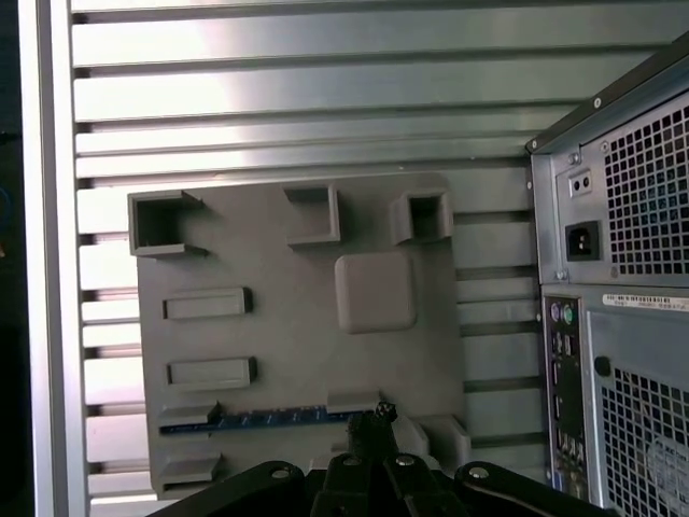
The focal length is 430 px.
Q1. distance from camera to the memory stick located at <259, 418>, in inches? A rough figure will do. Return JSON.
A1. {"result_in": 11}

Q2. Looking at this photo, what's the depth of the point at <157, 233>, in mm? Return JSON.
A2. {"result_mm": 277}

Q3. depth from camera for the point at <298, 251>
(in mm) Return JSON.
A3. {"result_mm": 292}

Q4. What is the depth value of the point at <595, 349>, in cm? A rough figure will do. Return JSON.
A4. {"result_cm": 23}

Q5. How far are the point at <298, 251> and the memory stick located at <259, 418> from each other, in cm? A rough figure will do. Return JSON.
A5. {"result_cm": 11}

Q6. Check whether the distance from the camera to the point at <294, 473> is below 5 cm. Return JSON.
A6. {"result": false}

